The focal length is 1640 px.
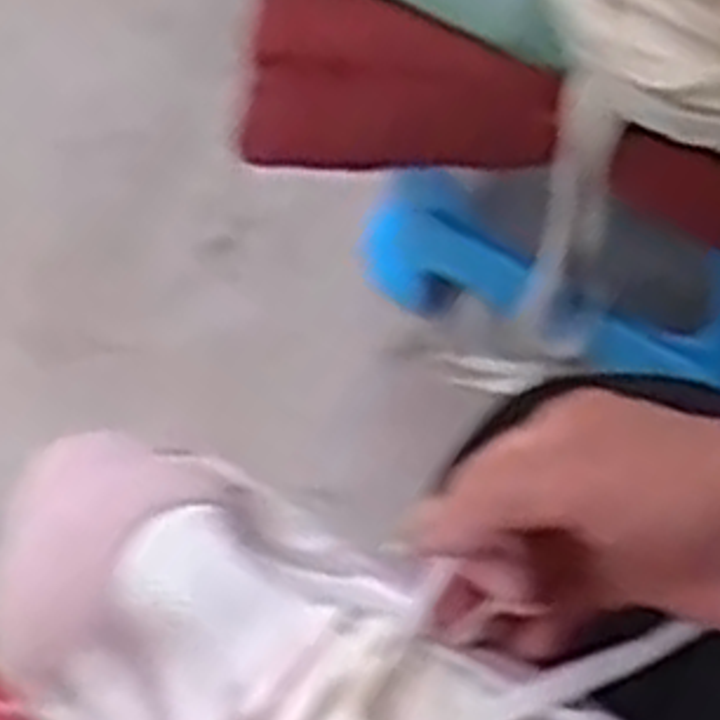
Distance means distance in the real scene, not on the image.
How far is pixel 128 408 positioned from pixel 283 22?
1.047ft

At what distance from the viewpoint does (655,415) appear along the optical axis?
0.443 metres

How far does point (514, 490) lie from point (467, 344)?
51.0 cm

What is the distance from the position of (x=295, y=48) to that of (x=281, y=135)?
49mm

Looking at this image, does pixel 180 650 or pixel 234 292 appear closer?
pixel 180 650

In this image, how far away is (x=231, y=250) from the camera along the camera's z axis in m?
1.014

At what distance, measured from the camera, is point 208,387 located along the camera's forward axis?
38.37 inches

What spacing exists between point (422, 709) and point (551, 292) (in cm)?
38.8

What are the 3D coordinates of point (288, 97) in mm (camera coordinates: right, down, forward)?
(-32, -119, 743)

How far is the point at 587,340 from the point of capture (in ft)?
2.832

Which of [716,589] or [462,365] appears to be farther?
[462,365]

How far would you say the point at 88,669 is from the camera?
509 millimetres

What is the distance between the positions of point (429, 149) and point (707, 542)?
0.342 m

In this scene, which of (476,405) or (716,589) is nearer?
(716,589)

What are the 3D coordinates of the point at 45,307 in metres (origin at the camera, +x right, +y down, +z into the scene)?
(-0.184, -0.032, 0.980)

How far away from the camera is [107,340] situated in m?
0.967

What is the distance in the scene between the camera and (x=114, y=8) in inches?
43.35

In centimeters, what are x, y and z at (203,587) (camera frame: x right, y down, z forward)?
(-4.5, 6.5, 48.0)

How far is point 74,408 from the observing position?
0.972 metres

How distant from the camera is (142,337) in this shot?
96.5 centimetres

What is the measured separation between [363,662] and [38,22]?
71.8cm

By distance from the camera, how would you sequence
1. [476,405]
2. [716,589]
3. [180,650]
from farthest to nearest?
[476,405], [180,650], [716,589]

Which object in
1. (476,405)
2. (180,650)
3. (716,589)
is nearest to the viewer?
(716,589)
